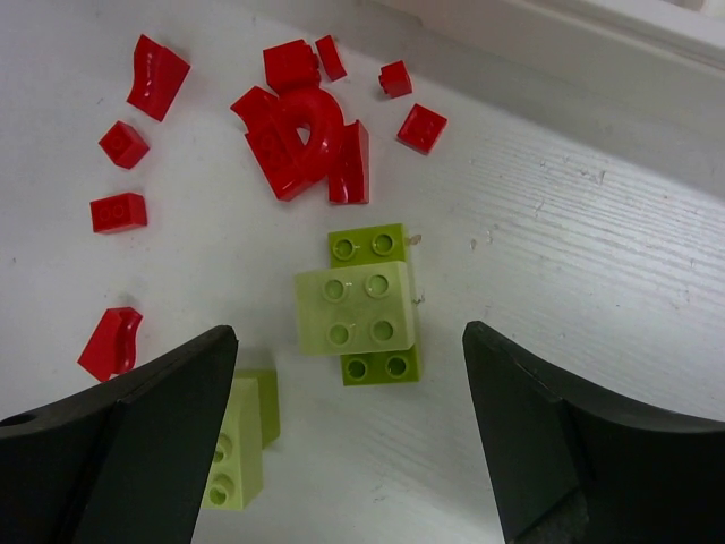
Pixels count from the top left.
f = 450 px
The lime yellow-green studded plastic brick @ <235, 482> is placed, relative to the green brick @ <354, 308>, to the left in this shot.
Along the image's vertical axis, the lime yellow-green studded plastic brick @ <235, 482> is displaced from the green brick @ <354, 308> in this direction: down.
